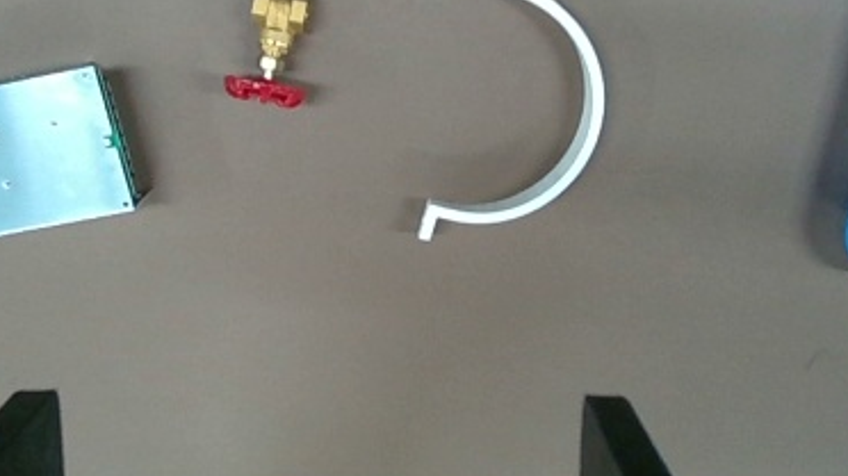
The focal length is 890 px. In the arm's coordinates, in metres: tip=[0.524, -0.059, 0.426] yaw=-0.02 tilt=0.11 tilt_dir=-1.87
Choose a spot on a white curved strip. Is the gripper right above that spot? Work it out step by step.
White curved strip: at (530, 201)
Spot straight below the gripper: (381, 75)
Offset right in the picture ≈ 0.096 m
Offset up in the picture ≈ -0.082 m
Picture right, in the arm's axes = (cos(yaw), sin(yaw)) = (cos(-0.02), sin(-0.02)) = (1.000, -0.020)
Picture up, in the arm's axes = (-sin(yaw), cos(yaw)) = (0.020, 1.000)
Move = offset right × picture right + offset up × picture up = 0.096 × (1.000, -0.020) + (-0.082) × (0.020, 1.000) = (0.094, -0.084) m
Target = tip + move = (0.524, -0.059) + (0.094, -0.084) = (0.618, -0.143) m
Length of the move = √(0.094² + (-0.084)²) = 0.126 m
Lined up (within 0.02 m)? 0.126 ≥ 0.02, so no
